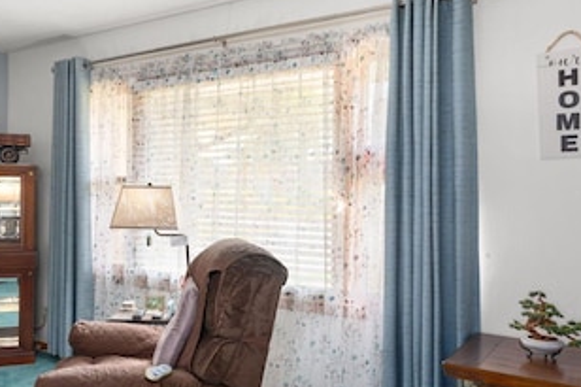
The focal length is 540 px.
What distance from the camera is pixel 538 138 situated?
2562 millimetres

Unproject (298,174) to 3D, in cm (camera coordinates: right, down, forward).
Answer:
(4, -11, 314)

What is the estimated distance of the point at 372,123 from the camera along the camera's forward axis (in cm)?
290

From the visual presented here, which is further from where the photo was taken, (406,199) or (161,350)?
(406,199)

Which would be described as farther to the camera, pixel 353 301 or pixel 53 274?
pixel 53 274

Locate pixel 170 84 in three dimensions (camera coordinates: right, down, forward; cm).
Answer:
(-82, -74, 360)

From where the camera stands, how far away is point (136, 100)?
149 inches

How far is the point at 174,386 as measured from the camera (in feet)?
6.64

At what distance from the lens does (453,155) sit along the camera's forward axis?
266 centimetres

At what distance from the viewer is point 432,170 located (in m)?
2.66

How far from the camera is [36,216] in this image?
422 centimetres

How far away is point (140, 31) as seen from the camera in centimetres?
381

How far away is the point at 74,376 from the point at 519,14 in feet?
8.07

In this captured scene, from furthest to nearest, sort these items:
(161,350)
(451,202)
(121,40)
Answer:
1. (121,40)
2. (451,202)
3. (161,350)

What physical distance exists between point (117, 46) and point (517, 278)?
304 cm

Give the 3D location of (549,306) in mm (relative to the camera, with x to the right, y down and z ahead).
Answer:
(1050, 462, 2344)

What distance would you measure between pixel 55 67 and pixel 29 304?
185 cm

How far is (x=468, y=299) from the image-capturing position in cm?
262

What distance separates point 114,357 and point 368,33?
208cm

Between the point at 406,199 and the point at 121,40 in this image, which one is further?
the point at 121,40

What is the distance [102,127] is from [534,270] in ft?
9.68

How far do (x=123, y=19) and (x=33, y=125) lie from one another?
4.44ft

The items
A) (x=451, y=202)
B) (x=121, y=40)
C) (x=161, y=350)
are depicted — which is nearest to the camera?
(x=161, y=350)
